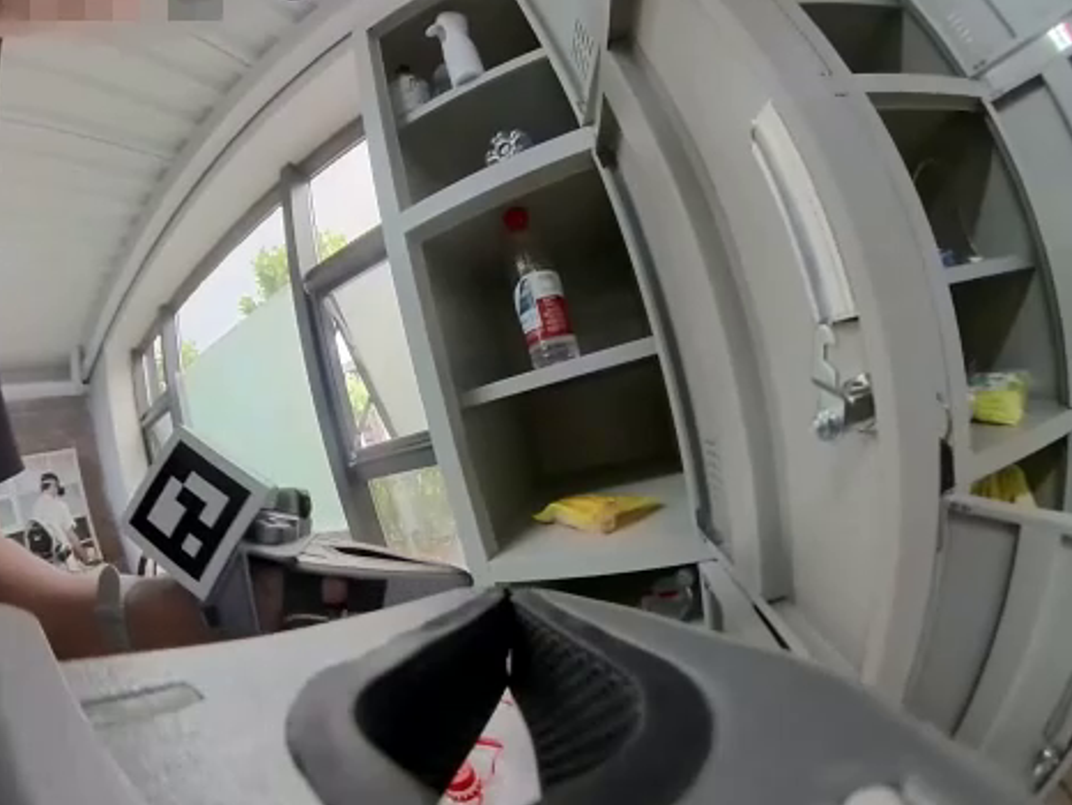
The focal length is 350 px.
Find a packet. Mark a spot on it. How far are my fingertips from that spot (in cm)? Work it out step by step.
Where the fingertips would meet: at (481, 583), depth ≈ 10.7 cm
Packet: at (599, 514), depth ≈ 40.0 cm
Forward = object depth - fingertip depth = 40.0 - 10.7 = 29.3 cm
Right of the fingertips ≈ 12.2 cm
Down from the fingertips ≈ 6.0 cm
Straight-line distance = √(forward² + right² + down²) = √(29.3² + 12.2² + 6.0²) = 32.3 cm
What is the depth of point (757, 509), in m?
0.185
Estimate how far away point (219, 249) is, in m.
1.731
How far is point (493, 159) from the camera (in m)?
0.376
